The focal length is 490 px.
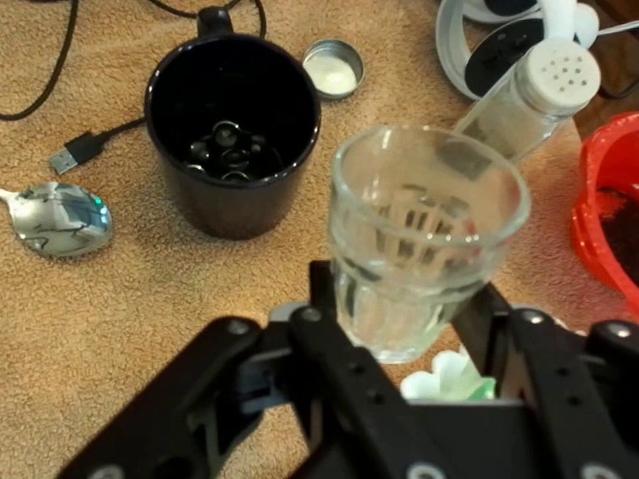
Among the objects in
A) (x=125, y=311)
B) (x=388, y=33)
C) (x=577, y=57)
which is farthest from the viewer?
(x=388, y=33)

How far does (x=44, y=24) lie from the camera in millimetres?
318

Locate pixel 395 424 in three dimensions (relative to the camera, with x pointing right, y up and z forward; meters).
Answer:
(0.012, -0.030, 0.080)

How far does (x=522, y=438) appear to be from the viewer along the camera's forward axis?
8.8cm

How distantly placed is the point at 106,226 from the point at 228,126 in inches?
3.81

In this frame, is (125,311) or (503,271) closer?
(125,311)

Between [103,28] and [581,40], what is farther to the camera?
[581,40]

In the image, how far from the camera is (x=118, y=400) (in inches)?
10.54

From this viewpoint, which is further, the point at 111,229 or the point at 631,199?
the point at 631,199

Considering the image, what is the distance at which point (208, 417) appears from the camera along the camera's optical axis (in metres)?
0.095

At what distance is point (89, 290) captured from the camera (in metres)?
0.281

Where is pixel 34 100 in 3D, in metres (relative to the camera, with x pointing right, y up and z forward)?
(-0.179, 0.088, 0.301)

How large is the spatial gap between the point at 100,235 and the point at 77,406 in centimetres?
9.5

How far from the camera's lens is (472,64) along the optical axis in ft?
1.177

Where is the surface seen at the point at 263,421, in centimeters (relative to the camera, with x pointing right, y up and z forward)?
(-3.2, -10.5, 28.0)

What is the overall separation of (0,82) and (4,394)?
0.190 m

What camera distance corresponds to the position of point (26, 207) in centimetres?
27.6

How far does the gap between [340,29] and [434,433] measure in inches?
12.87

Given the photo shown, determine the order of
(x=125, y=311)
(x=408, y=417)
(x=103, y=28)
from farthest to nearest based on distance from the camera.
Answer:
1. (x=103, y=28)
2. (x=125, y=311)
3. (x=408, y=417)

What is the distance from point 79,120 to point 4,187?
60 mm

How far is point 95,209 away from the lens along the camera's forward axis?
0.902 ft

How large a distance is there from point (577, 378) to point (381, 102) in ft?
0.923

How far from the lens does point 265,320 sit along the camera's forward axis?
0.981 feet
